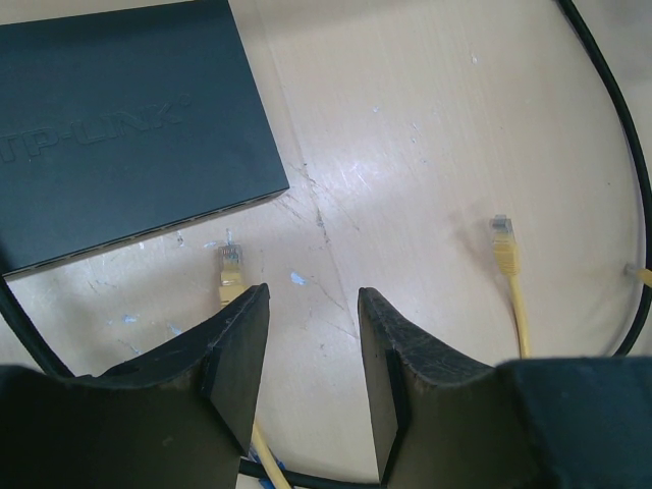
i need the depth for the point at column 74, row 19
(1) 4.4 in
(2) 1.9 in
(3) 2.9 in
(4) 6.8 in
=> (4) 6.8 in
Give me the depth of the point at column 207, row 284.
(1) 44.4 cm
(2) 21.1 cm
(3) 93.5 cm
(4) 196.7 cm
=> (2) 21.1 cm
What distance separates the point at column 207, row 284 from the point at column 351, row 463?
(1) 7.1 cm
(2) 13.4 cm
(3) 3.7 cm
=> (2) 13.4 cm
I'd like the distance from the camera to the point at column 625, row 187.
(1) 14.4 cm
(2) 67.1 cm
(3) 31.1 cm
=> (3) 31.1 cm
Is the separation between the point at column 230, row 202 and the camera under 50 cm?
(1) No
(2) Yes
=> (2) Yes
